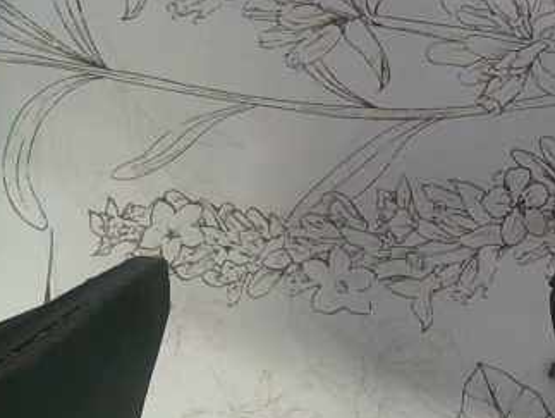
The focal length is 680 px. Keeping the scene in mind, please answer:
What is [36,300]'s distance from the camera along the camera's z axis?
0.691 ft

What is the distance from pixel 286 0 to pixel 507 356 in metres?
0.124

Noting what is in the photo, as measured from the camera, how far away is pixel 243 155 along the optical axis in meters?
0.203

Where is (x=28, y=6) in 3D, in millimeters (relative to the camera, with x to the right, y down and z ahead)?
(-75, -62, 215)

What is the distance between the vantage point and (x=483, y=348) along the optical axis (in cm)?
18.9

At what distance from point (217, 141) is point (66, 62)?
0.052 meters

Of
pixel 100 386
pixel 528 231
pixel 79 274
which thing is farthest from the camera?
pixel 79 274

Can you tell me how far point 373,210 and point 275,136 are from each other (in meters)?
0.036

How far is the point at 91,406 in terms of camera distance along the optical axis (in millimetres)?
115

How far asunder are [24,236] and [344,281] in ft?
0.315

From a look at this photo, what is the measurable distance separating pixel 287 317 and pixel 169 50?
0.087 metres

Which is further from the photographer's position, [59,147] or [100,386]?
[59,147]

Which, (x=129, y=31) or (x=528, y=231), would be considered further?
(x=129, y=31)

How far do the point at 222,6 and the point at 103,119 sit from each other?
1.94 inches

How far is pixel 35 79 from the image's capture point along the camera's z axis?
8.42 inches

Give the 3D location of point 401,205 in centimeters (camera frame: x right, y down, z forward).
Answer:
(3.6, -0.1, 19.5)

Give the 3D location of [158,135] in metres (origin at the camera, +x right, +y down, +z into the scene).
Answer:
(-0.035, -0.022, 0.207)

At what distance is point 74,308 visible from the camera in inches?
4.47

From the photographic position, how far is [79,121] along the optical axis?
211mm

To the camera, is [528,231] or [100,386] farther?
[528,231]

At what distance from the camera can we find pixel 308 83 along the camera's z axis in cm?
20.1

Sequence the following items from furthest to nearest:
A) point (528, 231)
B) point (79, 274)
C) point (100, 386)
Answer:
point (79, 274)
point (528, 231)
point (100, 386)

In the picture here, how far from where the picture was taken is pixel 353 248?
0.197 metres
